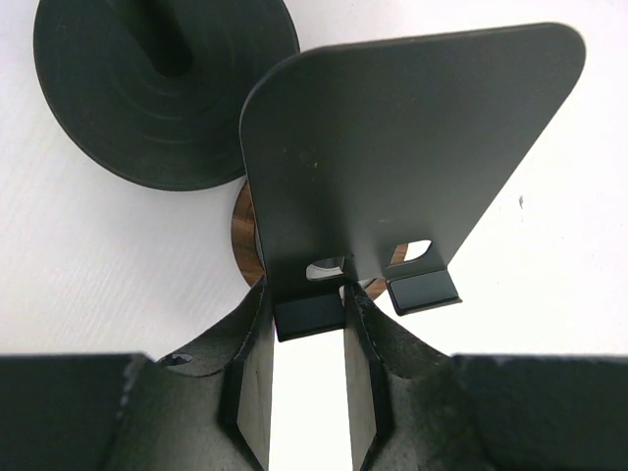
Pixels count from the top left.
<question>Which is the far one, pixel x=311, y=69 or pixel x=337, y=334?</question>
<answer>pixel x=337, y=334</answer>
<question>Say how far pixel x=294, y=409 is from pixel x=119, y=193. Use inches. Number only.</question>
<answer>5.8</answer>
<question>Point to a bare black stand plate, then give the depth in inches.</question>
<answer>x=412, y=147, 3.3 inches</answer>
<question>If I'm looking through this camera, how far away is the brown disc, in inches? Number only.</question>
<answer>7.3</answer>
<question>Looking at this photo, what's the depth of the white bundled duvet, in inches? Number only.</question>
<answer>Not in this picture.</answer>
